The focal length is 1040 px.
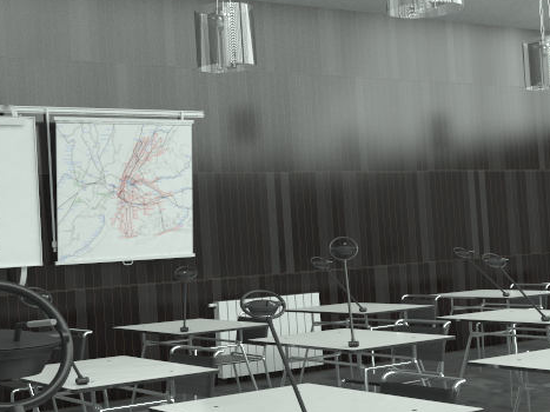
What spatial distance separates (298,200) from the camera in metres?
9.14

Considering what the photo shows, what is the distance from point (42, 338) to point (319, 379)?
7816mm

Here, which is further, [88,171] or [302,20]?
[302,20]

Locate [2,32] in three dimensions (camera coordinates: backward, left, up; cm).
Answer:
(-764, 201, 128)

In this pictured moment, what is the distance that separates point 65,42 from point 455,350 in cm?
481

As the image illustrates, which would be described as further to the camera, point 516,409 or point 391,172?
point 391,172

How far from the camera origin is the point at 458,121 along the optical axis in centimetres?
1039

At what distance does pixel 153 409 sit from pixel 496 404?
4107mm

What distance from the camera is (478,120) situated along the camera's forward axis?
1055 cm

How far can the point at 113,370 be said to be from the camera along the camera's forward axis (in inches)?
184

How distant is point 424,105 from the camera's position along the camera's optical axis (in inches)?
399

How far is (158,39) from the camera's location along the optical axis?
8426 millimetres

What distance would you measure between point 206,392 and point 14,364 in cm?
397

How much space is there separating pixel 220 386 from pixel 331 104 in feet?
8.97

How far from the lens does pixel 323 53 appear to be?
944 cm

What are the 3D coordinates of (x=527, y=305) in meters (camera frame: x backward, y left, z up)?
(-8.51, -2.03, -0.80)

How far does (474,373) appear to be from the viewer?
8.62 m

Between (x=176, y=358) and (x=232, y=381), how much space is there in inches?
142

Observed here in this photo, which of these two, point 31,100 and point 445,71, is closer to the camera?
point 31,100

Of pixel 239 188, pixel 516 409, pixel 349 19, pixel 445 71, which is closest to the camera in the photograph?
pixel 516 409

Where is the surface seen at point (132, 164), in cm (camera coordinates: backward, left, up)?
(-804, 110, 32)

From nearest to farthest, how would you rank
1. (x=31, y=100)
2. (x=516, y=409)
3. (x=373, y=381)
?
1. (x=516, y=409)
2. (x=373, y=381)
3. (x=31, y=100)

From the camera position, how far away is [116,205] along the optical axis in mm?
7962
